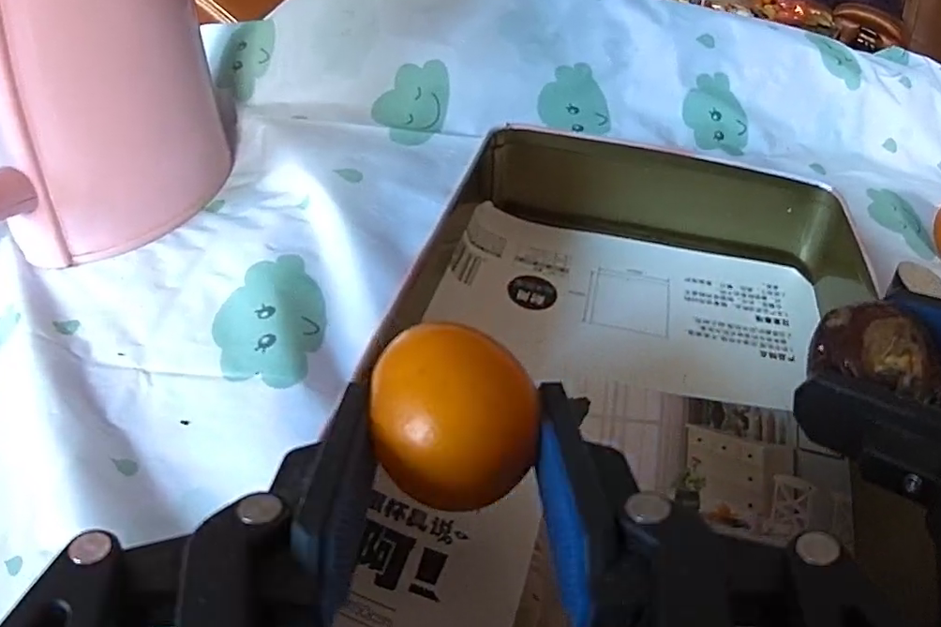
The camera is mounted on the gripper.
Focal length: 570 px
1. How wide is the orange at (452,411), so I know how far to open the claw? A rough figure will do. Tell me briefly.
roughly 3 cm
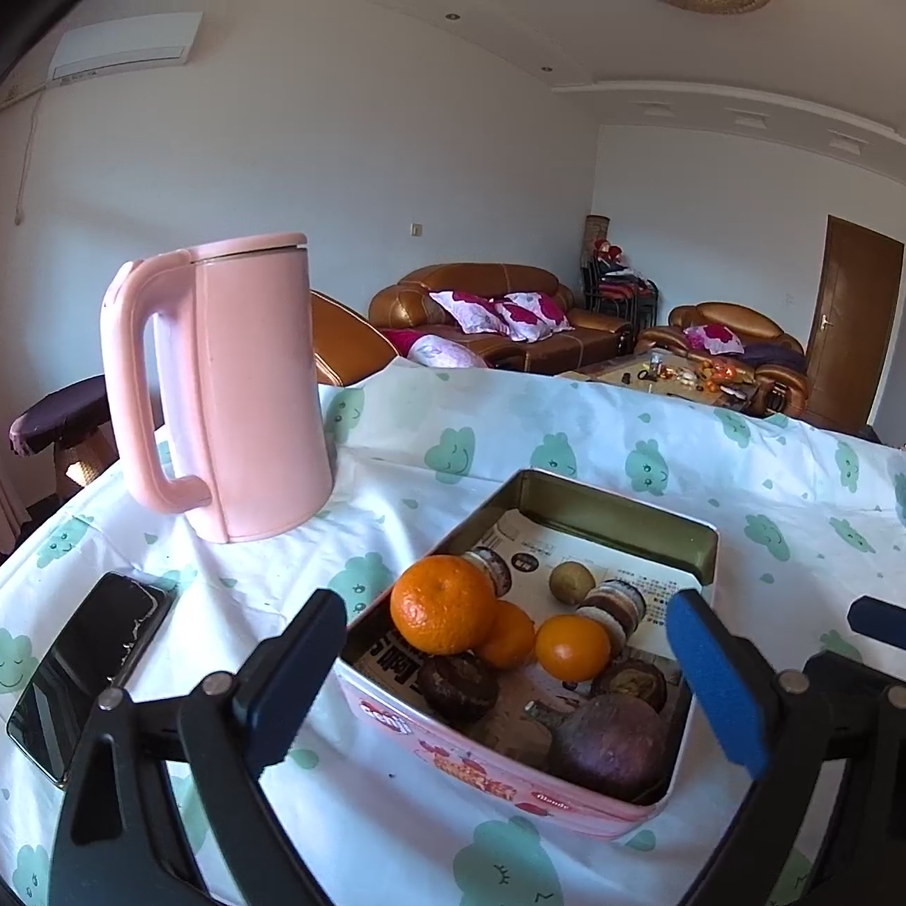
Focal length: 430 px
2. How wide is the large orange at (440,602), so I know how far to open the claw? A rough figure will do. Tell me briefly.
roughly 5 cm
